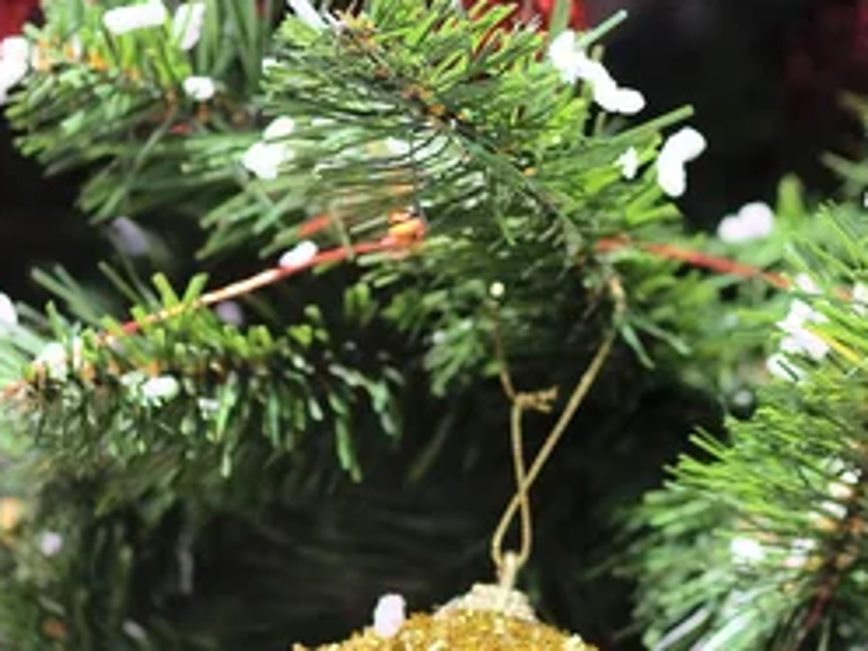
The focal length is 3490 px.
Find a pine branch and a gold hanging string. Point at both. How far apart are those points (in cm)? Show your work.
Pine branch: at (855, 449), depth ≈ 57.2 cm
Gold hanging string: at (540, 456), depth ≈ 60.7 cm
Difference in the image plane ≈ 5.3 cm
Depth difference = 60.7 - 57.2 = 3.5 cm
Straight-line distance = √(difference in the image plane² + depth difference²) = √(5.3² + 3.5²) = 6.4 cm
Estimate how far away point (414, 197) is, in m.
0.571
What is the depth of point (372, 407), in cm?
64.3
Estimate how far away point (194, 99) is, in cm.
62.2
